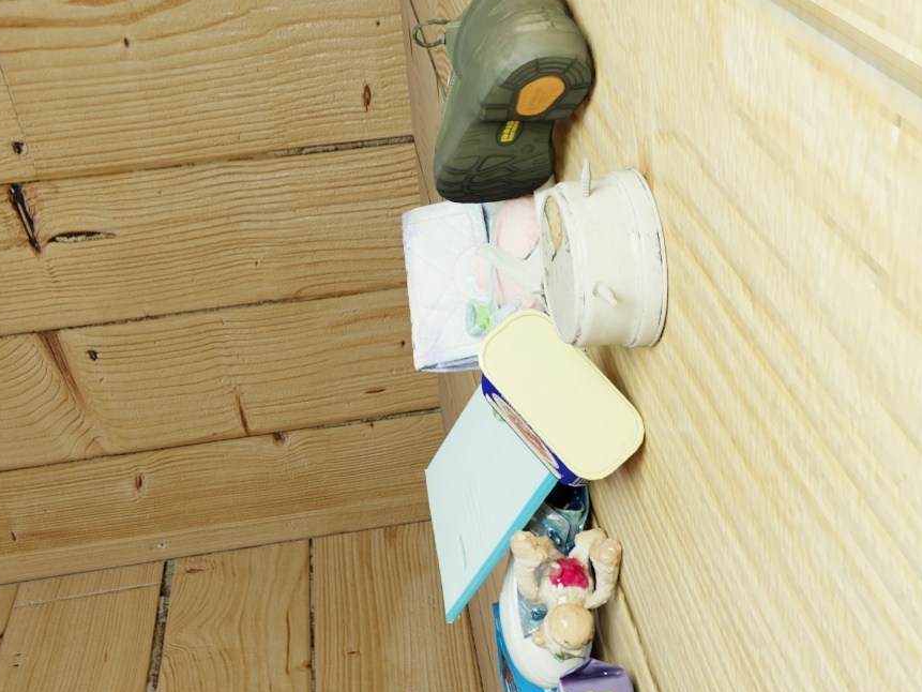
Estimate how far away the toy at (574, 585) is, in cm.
75.1
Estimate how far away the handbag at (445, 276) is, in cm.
94.0
